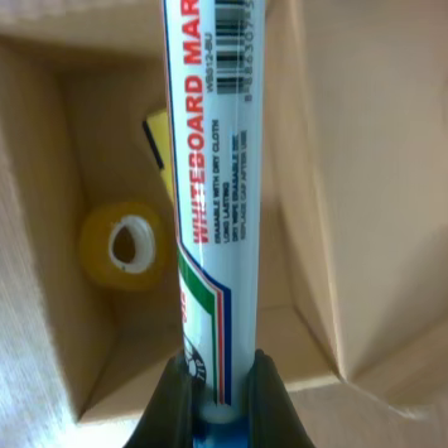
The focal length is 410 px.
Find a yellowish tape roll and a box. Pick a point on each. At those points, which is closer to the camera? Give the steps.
Yellowish tape roll: pixel (121, 241), depth ≈ 26.3 cm
Box: pixel (399, 292), depth ≈ 22.3 cm
Comparison: 22.3 < 26.3
Answer: box
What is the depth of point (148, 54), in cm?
25.8
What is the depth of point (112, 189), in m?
0.281
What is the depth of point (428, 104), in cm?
23.1
